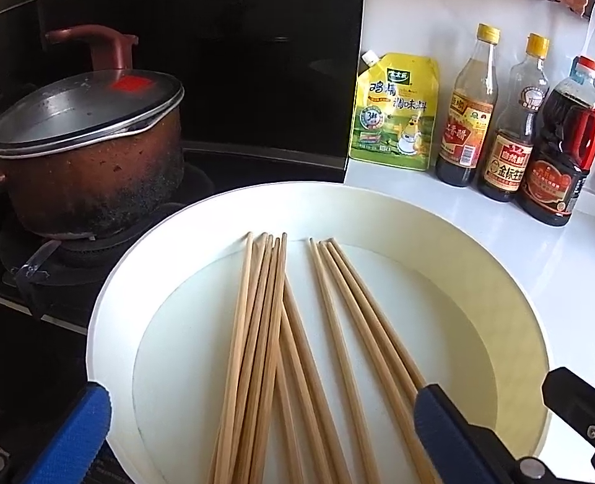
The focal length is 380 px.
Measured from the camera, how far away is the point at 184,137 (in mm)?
568

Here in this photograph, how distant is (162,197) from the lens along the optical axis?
0.316m

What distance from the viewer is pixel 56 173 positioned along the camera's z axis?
23.8 centimetres

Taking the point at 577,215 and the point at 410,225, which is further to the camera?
the point at 577,215

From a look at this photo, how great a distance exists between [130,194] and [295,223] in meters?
0.144

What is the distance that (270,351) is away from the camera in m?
0.241

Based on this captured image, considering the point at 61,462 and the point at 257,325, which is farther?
the point at 257,325

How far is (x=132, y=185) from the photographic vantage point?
280 millimetres

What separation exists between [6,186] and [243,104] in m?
0.350

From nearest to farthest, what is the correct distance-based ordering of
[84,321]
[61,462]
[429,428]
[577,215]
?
1. [61,462]
2. [429,428]
3. [84,321]
4. [577,215]

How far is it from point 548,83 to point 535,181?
5.81 inches

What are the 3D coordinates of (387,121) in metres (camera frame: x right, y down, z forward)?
(0.136, -0.180, 0.538)

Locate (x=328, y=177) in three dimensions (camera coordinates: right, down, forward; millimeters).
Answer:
(43, -88, 515)

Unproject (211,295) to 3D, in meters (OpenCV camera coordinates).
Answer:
(-0.067, 0.041, 0.289)

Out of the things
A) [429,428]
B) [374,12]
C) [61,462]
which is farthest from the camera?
[374,12]

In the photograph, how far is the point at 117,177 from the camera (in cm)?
26.5

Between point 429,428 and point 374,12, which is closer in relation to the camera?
point 429,428

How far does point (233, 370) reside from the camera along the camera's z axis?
8.79 inches

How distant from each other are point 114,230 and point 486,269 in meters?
0.303

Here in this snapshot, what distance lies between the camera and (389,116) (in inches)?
21.08

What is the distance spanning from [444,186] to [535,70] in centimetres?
22.8

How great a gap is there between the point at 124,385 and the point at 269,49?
440 millimetres

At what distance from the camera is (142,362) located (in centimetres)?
23.2
